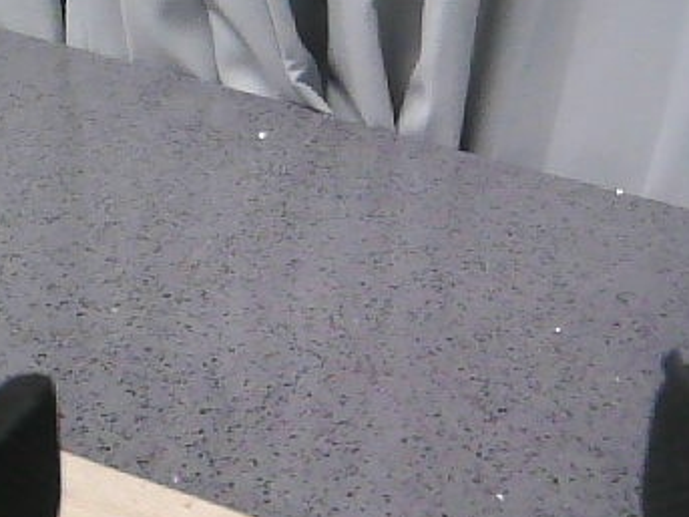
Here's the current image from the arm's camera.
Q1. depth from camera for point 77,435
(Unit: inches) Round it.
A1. ~15 in

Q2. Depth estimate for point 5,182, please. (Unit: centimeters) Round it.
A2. ~52 cm

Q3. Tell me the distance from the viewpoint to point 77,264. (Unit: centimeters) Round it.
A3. ~47 cm

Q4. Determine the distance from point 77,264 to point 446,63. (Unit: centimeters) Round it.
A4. ~24 cm

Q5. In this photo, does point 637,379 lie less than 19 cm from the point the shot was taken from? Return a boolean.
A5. false

